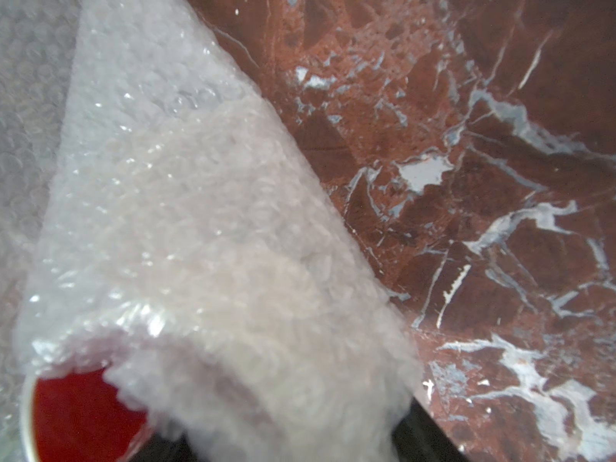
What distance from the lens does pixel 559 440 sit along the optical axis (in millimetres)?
127

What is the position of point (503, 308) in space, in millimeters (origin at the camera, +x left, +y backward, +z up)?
(-89, -123, -33)

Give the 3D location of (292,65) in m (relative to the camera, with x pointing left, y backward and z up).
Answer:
(0.008, -0.123, 0.073)

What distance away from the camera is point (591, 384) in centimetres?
12.2

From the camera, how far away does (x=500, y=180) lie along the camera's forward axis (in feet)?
0.381

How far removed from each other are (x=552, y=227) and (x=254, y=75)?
14.8cm

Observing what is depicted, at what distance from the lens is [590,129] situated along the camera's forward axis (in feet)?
0.356

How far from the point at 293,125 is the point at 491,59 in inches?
3.37

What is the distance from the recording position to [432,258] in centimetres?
12.5

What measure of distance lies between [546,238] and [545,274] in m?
0.015

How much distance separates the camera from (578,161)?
111 mm

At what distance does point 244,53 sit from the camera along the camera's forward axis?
12.6 centimetres

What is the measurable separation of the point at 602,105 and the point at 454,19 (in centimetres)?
6.5

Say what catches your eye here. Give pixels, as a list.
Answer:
- bubble wrap (195, 240)

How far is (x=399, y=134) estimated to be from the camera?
12.0cm
